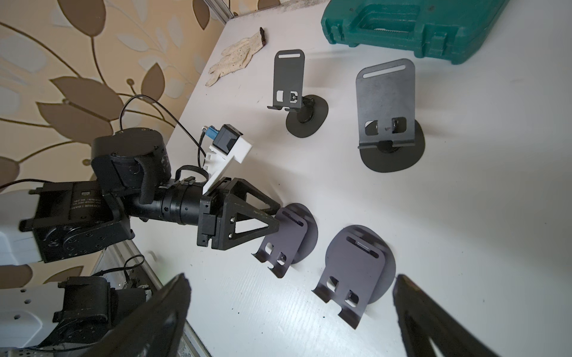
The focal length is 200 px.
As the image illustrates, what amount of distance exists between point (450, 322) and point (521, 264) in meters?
0.209

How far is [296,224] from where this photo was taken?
11.80 inches

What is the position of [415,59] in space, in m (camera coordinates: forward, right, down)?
(0.304, 0.189, -0.163)

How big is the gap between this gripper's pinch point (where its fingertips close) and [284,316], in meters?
0.234

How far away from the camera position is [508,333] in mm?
182

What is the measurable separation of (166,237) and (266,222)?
34.1 cm

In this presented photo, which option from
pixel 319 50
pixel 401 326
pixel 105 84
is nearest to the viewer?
pixel 401 326

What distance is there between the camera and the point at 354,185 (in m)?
0.291

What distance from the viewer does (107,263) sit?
1.908ft

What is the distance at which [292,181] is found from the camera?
348 millimetres

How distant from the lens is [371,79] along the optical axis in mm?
224

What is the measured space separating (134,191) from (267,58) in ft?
1.362

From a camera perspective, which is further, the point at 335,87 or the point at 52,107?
the point at 52,107

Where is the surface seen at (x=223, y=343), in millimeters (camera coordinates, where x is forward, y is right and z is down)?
(319, -106, 251)

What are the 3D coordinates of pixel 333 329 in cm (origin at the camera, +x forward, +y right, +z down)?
(25.0, 5.3, 18.0)

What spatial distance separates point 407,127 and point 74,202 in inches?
14.68

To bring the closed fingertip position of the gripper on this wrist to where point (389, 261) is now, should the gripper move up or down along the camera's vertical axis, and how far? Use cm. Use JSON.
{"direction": "down", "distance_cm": 4.7}

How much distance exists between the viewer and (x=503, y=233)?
20.3 cm

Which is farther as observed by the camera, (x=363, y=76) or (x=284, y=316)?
(x=284, y=316)

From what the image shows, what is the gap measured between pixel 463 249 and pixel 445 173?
0.081 metres

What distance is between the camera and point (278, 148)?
388 mm

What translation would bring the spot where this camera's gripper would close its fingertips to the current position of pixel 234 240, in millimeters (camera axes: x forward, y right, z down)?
(174, -75, 31)

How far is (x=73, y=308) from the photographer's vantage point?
1.080ft

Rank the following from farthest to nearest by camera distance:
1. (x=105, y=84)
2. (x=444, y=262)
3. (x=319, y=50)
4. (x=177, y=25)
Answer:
(x=177, y=25), (x=105, y=84), (x=319, y=50), (x=444, y=262)

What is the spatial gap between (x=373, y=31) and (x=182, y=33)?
620 mm

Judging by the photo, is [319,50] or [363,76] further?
[319,50]

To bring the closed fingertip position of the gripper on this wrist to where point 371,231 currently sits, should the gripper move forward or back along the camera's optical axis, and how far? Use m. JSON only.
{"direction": "forward", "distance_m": 0.167}
